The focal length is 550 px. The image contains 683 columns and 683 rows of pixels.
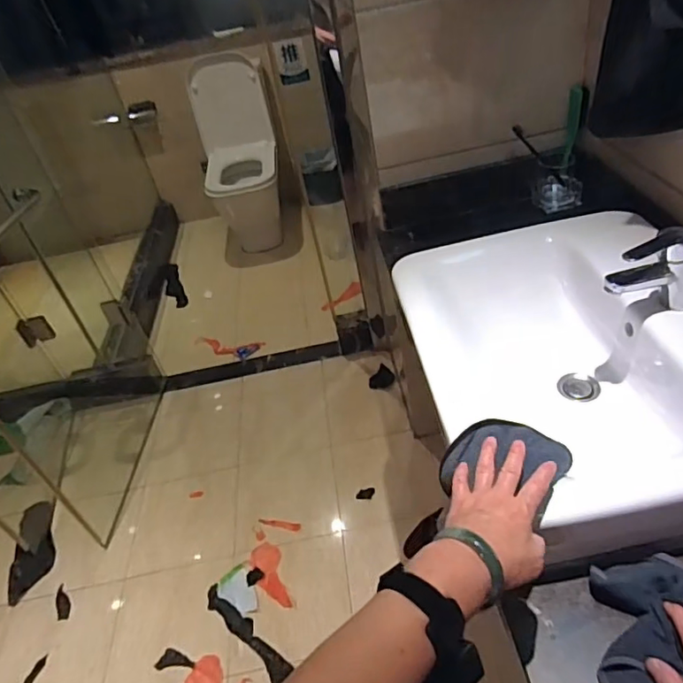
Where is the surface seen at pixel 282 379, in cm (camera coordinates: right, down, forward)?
(-20.6, 13.0, 196.4)

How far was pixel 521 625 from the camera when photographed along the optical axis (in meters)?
0.564

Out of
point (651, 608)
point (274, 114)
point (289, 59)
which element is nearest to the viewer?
point (651, 608)

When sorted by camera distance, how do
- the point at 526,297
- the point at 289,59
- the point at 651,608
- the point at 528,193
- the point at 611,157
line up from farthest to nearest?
the point at 289,59, the point at 528,193, the point at 611,157, the point at 526,297, the point at 651,608

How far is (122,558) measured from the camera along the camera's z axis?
5.155 feet

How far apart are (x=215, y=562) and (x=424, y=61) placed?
1.325 m

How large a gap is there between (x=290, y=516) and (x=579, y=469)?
3.198 feet

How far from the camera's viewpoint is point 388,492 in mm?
1602

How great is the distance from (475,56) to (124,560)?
1.538m

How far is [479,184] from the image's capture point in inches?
46.48

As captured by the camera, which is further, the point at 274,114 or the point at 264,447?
the point at 274,114

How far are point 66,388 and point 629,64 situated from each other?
2.043 meters

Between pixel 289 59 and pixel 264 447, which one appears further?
pixel 264 447

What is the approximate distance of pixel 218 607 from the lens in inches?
55.43

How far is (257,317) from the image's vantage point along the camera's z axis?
7.716 feet

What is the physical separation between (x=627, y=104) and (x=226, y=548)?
1403 mm

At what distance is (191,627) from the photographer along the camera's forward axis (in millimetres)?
1386

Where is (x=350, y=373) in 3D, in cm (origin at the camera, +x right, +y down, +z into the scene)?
(3.6, 11.2, 196.8)

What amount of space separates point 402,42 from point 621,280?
0.630 m

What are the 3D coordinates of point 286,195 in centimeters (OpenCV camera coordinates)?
(-28.1, -75.9, 281.1)

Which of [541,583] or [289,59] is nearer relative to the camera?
[541,583]

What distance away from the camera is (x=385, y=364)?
1988mm

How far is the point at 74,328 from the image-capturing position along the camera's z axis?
2.097m
